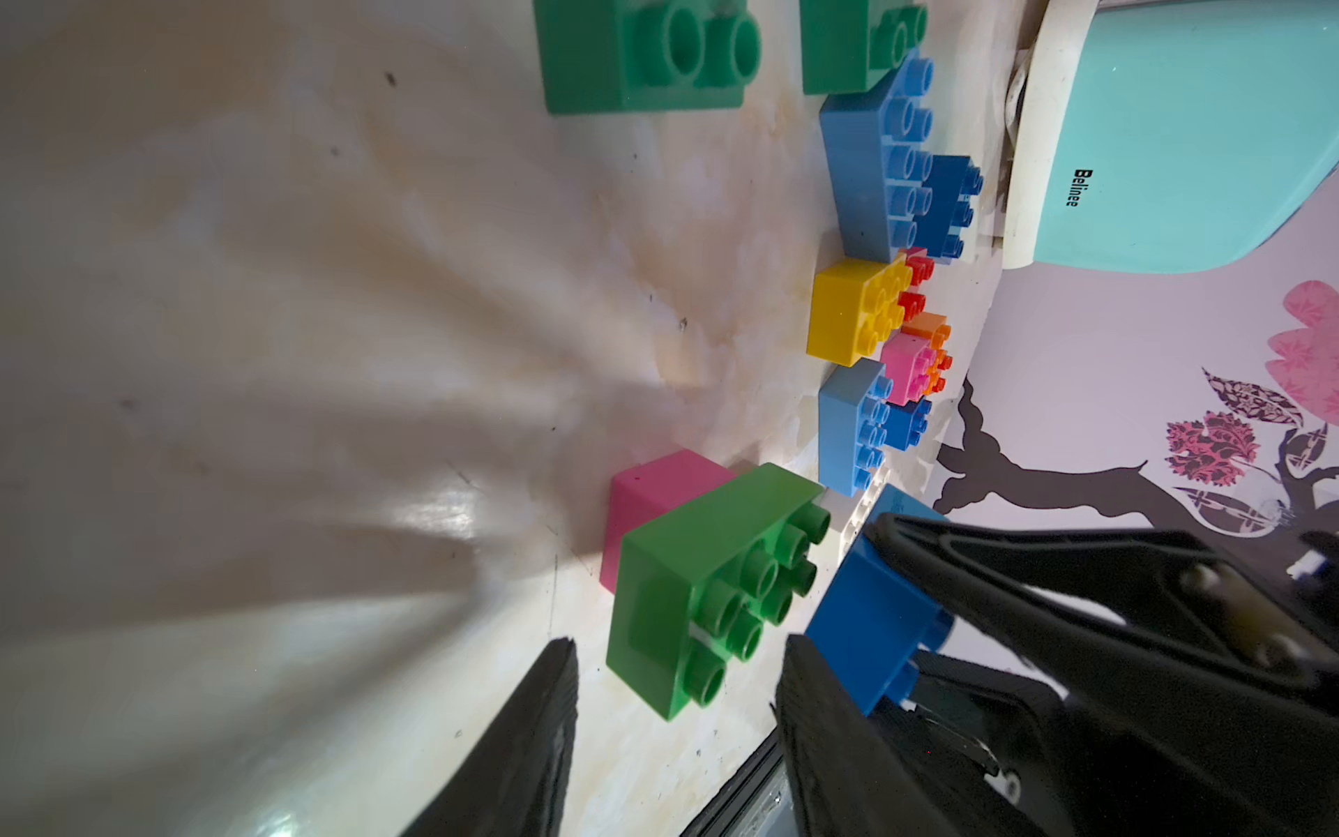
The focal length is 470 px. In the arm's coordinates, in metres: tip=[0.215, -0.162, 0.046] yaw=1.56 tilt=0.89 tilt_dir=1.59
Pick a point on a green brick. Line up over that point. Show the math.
Green brick: pixel (695, 580)
Spot straight below the gripper: (673, 666)
Error right in the image: about 0.002 m
Error up in the image: about 0.023 m
Image right, in the arm's axes = (cos(yaw), sin(yaw)) = (cos(1.56), sin(1.56)) = (0.011, 1.000)
Image up, in the arm's axes = (-sin(yaw), cos(yaw)) = (-1.000, 0.011)
Move = error right * image right + error up * image up = 0.002 * (0.011, 1.000) + 0.023 * (-1.000, 0.011) = (-0.023, 0.002) m
Goal = tip + move = (0.215, -0.162) + (-0.023, 0.002) = (0.192, -0.160) m
Length of the move = sqrt((-0.023)^2 + 0.002^2) = 0.023 m
Lined up already (within 0.02 m)? 0.023 >= 0.02, so no
